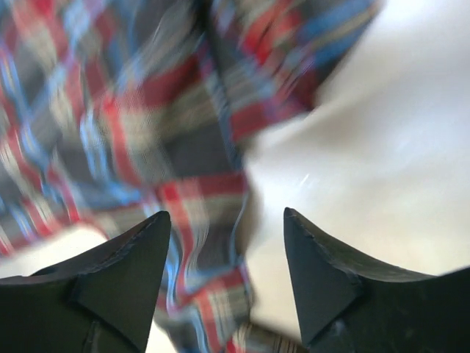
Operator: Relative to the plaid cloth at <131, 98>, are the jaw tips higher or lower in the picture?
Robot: lower
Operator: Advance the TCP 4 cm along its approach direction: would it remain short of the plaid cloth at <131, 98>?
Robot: yep
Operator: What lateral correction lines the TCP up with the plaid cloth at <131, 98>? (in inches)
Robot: 2.5 in to the left
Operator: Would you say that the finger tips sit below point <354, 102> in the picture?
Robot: yep
